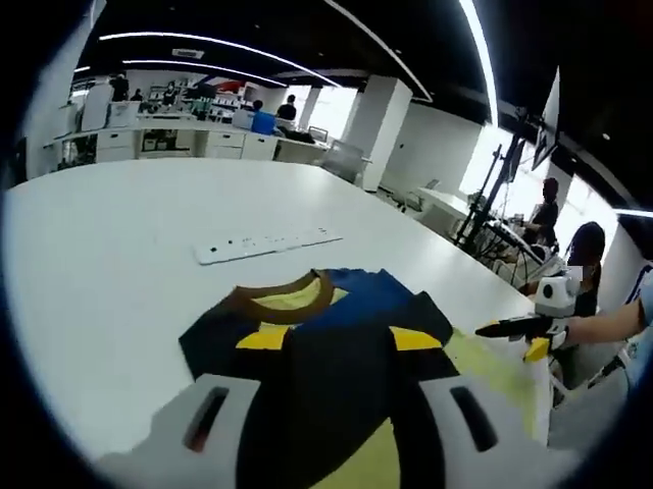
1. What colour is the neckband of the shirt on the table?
Brown.
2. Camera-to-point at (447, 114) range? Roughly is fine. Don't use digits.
three hundred ninety-four centimetres
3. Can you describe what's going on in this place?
A multicoloured T-shirt and a white power strip lie on a big white table in a bright, open office or lab. Gripper jaws with yellow tips reach over the shirt, and another gripper device is held out by someone at the right. Several people are at work in the background, under long strip lights on a dark ceiling.
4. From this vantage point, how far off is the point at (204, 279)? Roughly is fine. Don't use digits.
twenty-two centimetres
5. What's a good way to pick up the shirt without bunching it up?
Pinch both shoulders and lift evenly.
